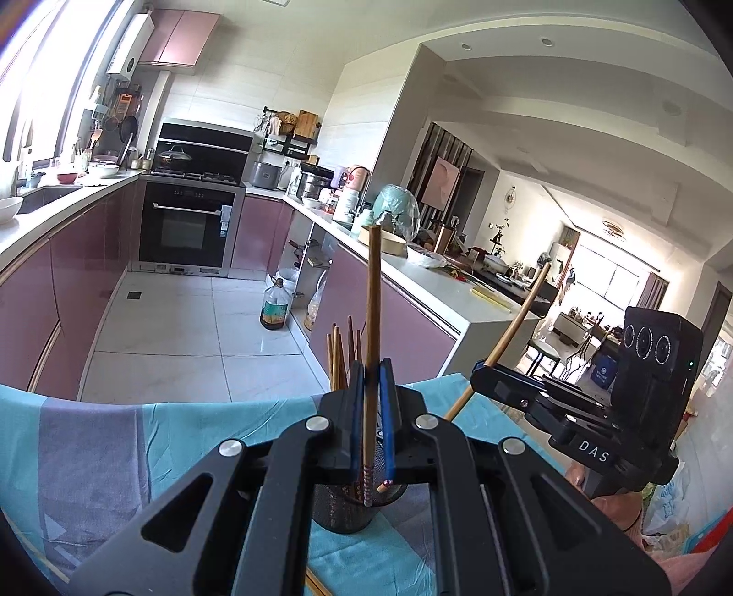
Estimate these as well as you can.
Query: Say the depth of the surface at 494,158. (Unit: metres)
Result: About 3.887 metres.
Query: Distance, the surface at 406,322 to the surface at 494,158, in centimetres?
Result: About 420.4 centimetres.
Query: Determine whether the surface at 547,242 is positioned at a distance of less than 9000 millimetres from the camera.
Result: Yes.
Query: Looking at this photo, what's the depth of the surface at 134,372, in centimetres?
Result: About 100.0 centimetres.
